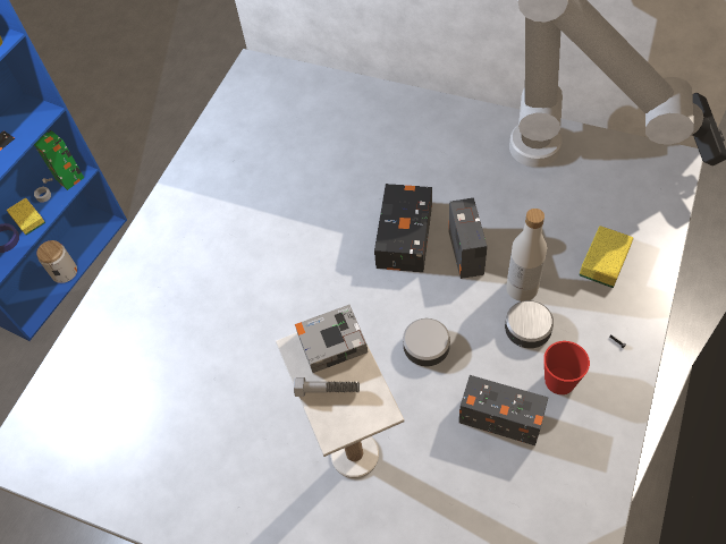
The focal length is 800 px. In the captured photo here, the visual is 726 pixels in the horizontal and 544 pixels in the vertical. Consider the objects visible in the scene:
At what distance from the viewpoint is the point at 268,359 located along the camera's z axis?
1.482 m

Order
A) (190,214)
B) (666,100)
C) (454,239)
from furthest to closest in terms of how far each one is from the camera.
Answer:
(190,214), (454,239), (666,100)

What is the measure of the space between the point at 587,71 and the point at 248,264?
2.615ft

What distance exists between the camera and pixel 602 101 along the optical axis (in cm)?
170.7

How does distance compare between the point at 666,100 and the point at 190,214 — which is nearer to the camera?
the point at 666,100

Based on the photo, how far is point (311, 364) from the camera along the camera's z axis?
43.27 inches

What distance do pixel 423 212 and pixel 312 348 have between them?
53.3 cm

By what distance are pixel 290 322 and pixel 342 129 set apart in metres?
0.490

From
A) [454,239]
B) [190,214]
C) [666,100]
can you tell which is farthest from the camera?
[190,214]

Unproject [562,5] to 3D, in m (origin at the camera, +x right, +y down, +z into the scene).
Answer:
(0.331, -0.444, 1.338)

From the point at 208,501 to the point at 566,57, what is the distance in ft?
3.632

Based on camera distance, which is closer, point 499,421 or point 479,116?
point 499,421

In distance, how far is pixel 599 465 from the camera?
1334mm

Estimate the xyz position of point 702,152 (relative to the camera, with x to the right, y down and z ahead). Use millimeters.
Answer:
(642, -226, 1519)

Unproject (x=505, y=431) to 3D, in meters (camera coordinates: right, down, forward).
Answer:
(0.239, 0.267, 1.349)

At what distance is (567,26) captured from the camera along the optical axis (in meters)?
1.367

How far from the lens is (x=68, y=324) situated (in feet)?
5.098

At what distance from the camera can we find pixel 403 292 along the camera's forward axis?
1539 millimetres

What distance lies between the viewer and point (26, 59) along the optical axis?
2.225 metres

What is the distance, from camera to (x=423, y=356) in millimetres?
1425

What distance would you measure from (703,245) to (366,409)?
189.3 centimetres

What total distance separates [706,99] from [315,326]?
0.940 m

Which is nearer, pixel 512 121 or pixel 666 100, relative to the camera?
pixel 666 100
